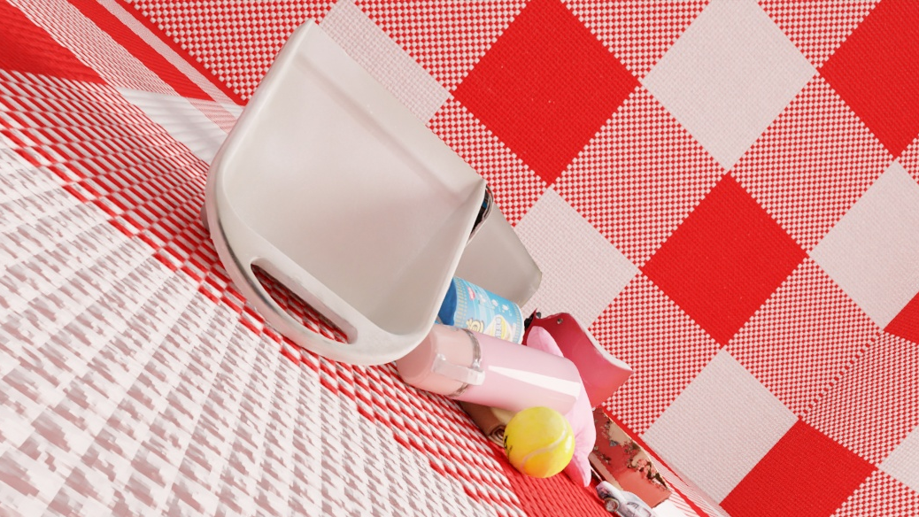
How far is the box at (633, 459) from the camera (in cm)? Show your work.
Edges: (593, 420), (671, 493)
Physical span ≈ 14.5 cm
Span in pixels = √((671 - 593)² + (493 - 420)²) = 107 px
Focal length ≈ 810 px
Distance = focal length · physical span / span in pixels = 810 · 14.5 / 107 = 109.8 cm
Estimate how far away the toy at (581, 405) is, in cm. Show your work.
Edges: (538, 326), (588, 486)
Physical span ≈ 20.1 cm
Span in pixels = √((588 - 538)² + (486 - 326)²) = 168 px
Distance = focal length · physical span / span in pixels = 810 · 20.1 / 168 = 96.9 cm
